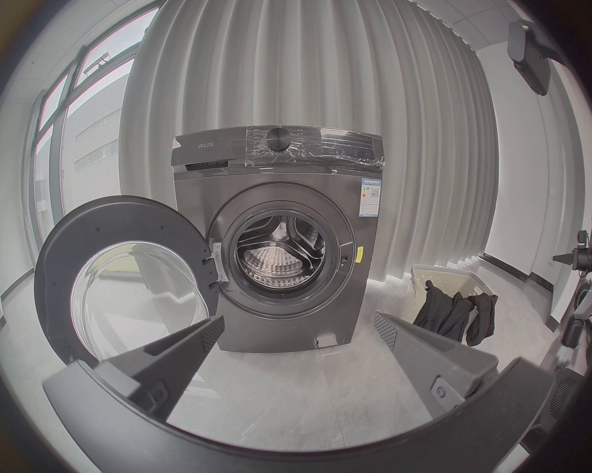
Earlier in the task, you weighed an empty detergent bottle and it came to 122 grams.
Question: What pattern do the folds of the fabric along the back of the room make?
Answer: The folds make a pattern of vertical pleats.

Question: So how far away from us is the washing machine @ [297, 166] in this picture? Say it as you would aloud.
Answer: Thirty-eight centimetres.

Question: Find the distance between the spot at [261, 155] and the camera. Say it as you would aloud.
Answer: Thirty-five centimetres.

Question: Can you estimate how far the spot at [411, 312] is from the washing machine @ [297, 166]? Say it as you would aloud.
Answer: Seventy centimetres.

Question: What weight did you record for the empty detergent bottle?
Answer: The empty detergent bottle weighed 122 grams.

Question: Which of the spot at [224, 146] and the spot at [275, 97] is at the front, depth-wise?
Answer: The spot at [224, 146].

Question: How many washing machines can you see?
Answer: You can see one washing machine.

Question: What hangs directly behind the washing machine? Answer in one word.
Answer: Curtain

